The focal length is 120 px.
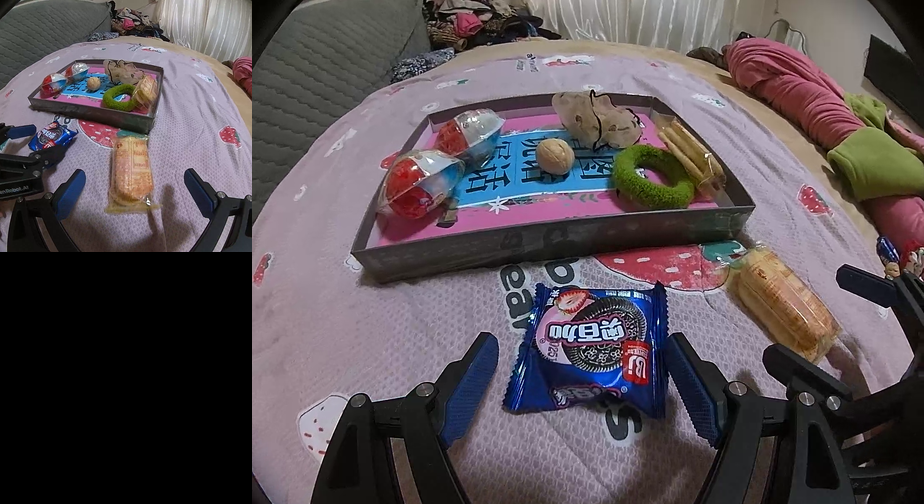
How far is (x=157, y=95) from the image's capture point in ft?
0.702

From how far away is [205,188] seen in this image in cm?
6.6

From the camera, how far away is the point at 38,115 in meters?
0.218

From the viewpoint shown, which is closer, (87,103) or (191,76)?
(87,103)

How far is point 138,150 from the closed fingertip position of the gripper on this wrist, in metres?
0.020

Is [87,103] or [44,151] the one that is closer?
[44,151]

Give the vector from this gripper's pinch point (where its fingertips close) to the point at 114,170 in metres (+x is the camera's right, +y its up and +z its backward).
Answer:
(-0.024, 0.000, 0.006)

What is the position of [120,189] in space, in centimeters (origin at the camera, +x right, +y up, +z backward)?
(-0.6, -5.8, -9.9)

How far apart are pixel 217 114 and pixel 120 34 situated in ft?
5.477

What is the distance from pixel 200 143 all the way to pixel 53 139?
226 mm

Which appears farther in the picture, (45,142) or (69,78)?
(69,78)

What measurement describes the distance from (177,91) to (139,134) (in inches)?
6.63

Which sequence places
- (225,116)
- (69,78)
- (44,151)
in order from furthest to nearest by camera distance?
1. (69,78)
2. (225,116)
3. (44,151)

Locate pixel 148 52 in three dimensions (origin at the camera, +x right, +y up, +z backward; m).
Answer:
(0.103, 0.365, -0.504)

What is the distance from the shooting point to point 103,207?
10.4 cm

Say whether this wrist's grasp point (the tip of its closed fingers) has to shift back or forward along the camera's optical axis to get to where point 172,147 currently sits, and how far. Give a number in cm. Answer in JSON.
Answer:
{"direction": "forward", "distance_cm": 3.7}

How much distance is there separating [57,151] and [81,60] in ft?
1.177

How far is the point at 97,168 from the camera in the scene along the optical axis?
140 millimetres

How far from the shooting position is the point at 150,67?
1.050 ft

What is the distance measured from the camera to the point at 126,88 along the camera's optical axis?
0.802 ft

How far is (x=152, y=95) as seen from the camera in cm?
20.2

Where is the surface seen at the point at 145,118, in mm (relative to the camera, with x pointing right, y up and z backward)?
(27, 11, -170)

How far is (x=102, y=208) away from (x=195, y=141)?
0.167 metres

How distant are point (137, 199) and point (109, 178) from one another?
0.047 meters

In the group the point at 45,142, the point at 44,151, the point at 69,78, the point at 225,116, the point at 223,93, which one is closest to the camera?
the point at 44,151

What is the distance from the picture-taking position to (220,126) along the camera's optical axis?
19.5 centimetres

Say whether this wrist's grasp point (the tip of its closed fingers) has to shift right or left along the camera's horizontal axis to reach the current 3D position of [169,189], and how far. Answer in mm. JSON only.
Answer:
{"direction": "right", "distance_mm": 39}
